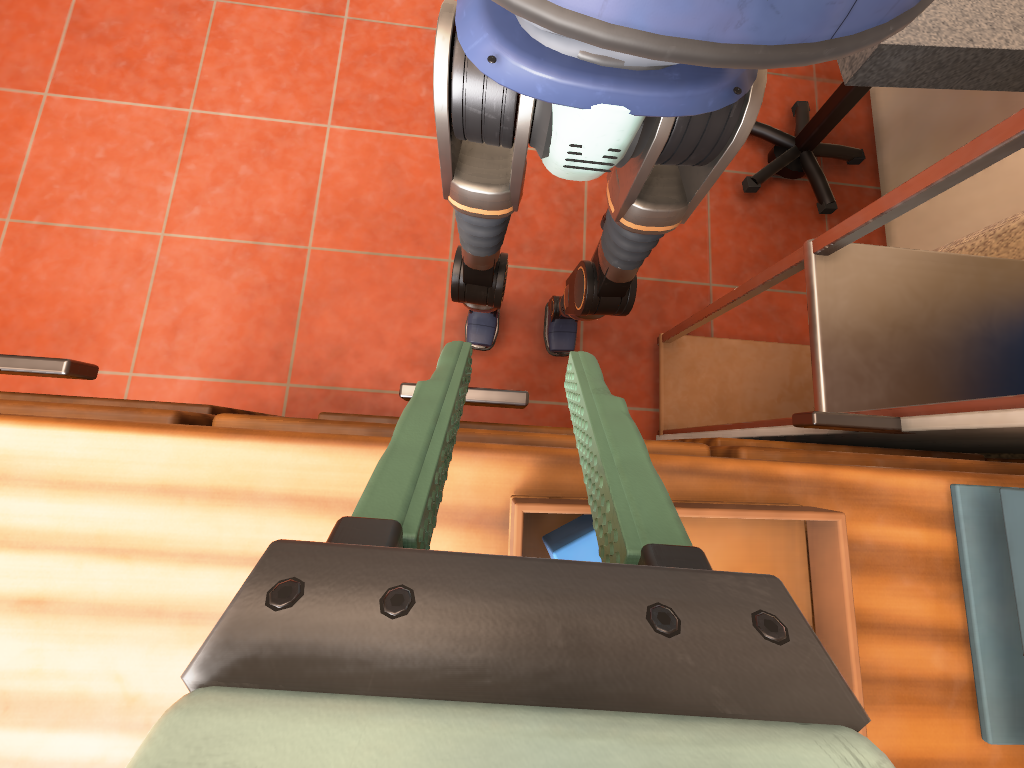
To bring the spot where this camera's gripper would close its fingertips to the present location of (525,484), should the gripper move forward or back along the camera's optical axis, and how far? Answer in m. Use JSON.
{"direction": "forward", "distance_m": 0.116}

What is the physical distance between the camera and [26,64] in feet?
4.21

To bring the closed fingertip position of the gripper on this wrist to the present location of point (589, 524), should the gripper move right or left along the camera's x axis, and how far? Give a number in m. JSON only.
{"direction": "right", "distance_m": 0.046}

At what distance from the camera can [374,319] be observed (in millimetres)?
1235

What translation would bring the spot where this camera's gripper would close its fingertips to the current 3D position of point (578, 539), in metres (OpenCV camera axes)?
(0.036, 0.101, 0.063)

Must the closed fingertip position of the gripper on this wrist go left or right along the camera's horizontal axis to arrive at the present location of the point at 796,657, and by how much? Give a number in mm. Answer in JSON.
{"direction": "right", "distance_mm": 34}

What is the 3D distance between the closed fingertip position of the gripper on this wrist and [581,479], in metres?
0.15

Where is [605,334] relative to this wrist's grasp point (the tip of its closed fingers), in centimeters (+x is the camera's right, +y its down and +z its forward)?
(30.6, -15.5, 112.0)

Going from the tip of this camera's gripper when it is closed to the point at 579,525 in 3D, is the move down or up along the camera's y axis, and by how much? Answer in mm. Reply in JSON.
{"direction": "down", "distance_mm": 101}

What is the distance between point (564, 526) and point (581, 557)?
3.9cm

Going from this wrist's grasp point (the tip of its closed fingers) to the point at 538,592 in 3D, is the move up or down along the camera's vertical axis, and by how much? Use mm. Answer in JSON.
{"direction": "down", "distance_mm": 39}

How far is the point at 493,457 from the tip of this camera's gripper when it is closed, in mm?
134

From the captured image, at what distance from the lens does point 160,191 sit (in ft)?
4.09

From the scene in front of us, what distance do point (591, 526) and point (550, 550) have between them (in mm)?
29

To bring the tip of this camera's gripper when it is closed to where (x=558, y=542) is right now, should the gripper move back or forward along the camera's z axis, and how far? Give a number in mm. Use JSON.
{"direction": "forward", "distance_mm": 73}

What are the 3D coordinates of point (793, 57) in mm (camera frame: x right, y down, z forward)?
(167, -193, 230)

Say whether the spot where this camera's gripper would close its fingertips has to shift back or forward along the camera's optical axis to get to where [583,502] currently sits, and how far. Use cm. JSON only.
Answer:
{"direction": "forward", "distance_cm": 8.6}

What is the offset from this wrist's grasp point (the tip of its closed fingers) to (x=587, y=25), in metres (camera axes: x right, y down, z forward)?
(0.039, -0.193, 0.051)

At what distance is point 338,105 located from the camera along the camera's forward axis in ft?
4.42

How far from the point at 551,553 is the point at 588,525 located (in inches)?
1.16
